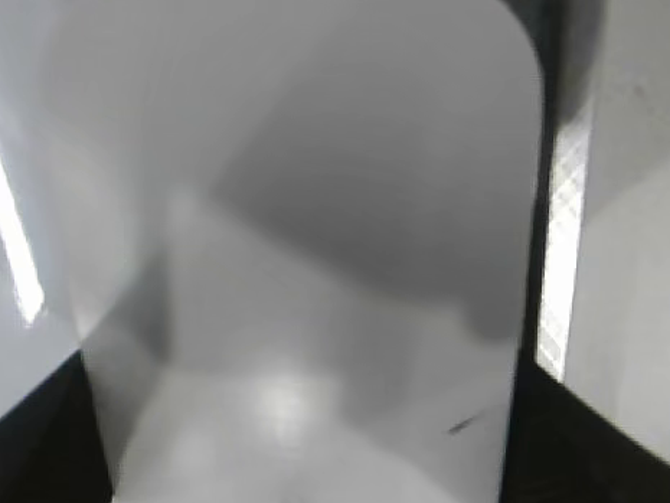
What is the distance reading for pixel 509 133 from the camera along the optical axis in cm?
8.5

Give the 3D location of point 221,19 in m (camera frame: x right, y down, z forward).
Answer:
(-0.013, -0.027, 0.081)

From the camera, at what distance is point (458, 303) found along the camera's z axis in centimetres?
9.3

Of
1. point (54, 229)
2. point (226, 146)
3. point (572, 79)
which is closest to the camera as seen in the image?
point (226, 146)

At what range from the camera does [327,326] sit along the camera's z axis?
0.095 metres

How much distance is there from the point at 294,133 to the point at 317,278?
0.76 inches

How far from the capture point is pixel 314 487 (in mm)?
105

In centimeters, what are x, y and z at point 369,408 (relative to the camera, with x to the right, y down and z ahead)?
(0.5, 2.2, 9.9)

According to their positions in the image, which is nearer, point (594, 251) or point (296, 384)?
point (296, 384)

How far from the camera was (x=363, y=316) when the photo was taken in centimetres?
9.4

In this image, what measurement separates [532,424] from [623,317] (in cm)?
4.6

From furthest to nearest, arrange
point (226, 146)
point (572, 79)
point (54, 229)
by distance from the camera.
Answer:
1. point (54, 229)
2. point (572, 79)
3. point (226, 146)

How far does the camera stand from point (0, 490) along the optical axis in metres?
0.076

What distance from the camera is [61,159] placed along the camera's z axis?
0.088 metres

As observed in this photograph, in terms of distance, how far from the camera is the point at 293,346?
0.096 metres

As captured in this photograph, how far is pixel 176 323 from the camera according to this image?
0.314 ft

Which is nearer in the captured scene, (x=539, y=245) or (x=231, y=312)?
(x=231, y=312)

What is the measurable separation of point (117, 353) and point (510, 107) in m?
0.062

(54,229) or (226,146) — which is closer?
(226,146)

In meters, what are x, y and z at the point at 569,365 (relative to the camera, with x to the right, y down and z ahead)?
(0.044, 0.022, 0.137)
